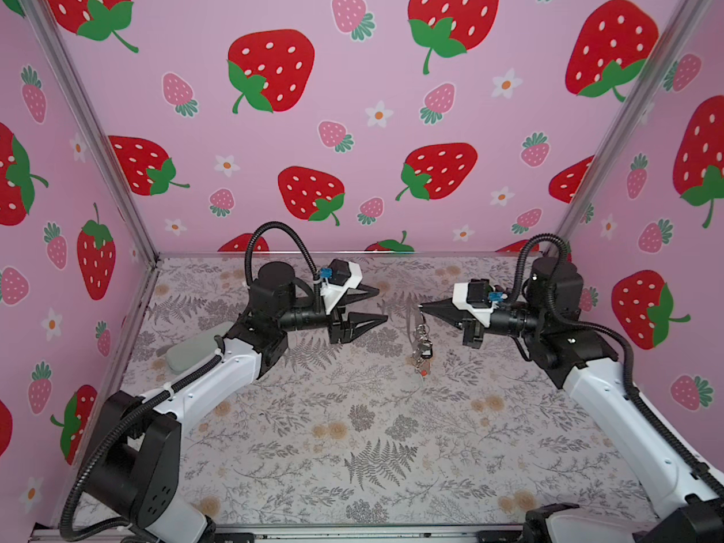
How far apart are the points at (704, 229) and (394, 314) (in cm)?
63.9
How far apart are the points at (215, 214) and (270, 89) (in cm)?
39.1
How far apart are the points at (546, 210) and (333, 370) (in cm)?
74.0
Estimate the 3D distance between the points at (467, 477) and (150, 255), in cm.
102.6
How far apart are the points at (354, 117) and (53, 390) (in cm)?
86.2
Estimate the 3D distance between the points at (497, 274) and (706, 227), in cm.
48.8
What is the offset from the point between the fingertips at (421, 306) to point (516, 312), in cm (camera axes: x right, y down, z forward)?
12.9, 0.7, -6.6
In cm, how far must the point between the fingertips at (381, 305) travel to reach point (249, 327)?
23.3
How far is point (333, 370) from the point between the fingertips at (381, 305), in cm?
31.7
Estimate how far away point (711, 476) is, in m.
0.420
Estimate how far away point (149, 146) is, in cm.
100.2
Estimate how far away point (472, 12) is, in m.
0.801
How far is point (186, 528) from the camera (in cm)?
61.3
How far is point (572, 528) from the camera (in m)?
0.602
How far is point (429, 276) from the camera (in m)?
1.191
